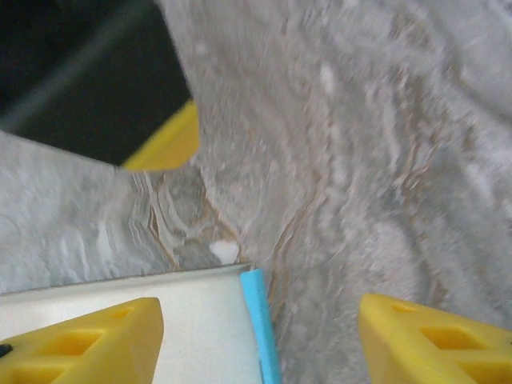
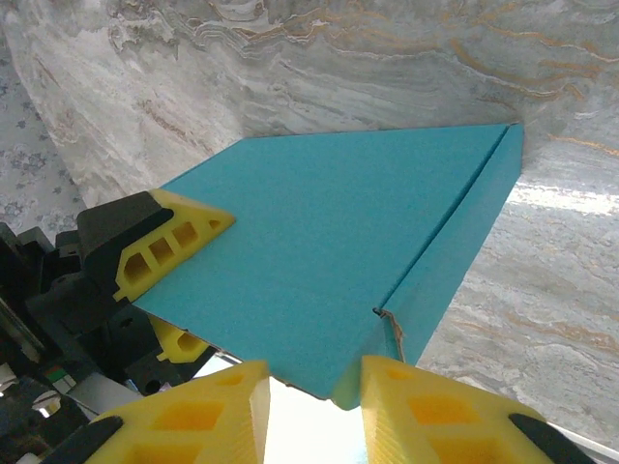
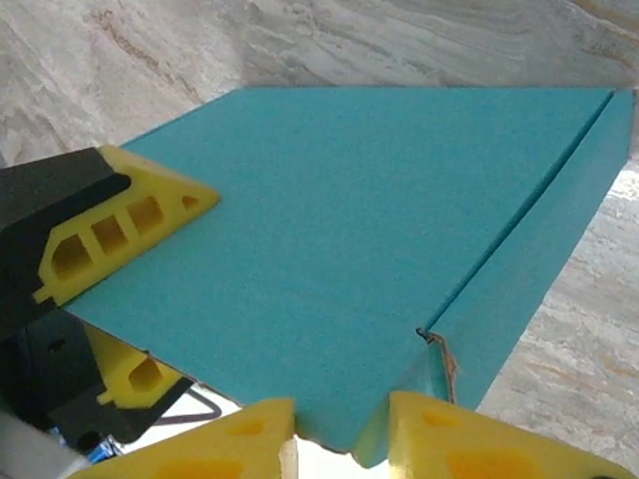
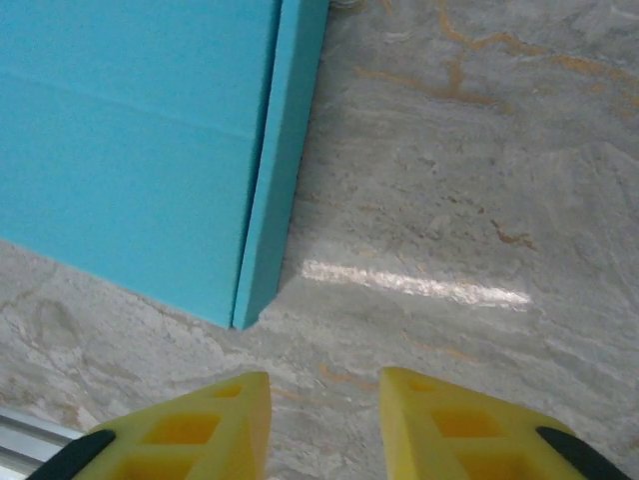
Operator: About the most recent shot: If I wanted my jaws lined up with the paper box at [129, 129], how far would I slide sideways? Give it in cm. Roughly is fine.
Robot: Left 6 centimeters
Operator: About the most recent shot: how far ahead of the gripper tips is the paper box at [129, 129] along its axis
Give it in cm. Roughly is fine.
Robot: 6 centimeters
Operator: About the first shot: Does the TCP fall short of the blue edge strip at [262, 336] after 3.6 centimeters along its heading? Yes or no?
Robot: Yes
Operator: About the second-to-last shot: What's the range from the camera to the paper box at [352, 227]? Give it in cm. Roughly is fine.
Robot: 14 centimeters
